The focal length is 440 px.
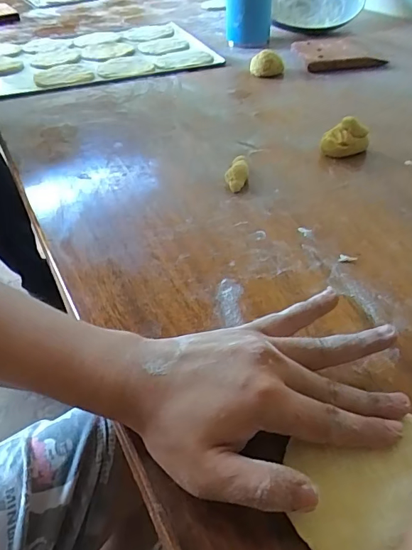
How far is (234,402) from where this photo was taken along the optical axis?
23.6 cm

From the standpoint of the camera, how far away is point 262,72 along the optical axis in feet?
2.523

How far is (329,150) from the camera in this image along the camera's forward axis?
1.737 ft

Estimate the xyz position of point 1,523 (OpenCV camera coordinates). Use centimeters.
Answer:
(-18.0, 21.9, 39.0)

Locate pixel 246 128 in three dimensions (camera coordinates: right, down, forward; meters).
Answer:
(0.057, -0.204, 0.615)

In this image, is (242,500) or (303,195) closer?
(242,500)

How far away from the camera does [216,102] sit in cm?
68.8

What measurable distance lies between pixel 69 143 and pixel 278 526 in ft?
1.692

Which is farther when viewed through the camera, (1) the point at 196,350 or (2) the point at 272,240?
(2) the point at 272,240

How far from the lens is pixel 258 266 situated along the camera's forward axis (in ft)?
1.284

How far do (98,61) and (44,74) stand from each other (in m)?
0.114

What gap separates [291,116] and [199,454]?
0.553 m

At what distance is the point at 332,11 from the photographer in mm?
1007

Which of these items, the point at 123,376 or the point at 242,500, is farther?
the point at 123,376

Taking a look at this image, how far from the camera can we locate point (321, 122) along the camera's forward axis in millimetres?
633

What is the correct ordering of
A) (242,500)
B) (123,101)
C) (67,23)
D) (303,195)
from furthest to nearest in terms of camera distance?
(67,23), (123,101), (303,195), (242,500)

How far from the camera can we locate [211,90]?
2.401 ft

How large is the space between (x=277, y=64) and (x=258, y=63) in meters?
0.032

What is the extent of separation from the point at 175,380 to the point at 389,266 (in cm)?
23.4

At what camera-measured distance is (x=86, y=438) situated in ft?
1.507

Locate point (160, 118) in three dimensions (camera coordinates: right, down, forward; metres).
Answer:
(-0.066, -0.229, 0.647)

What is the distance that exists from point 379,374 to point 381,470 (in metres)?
0.072

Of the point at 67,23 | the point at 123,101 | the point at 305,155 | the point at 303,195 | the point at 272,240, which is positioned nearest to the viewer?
the point at 272,240
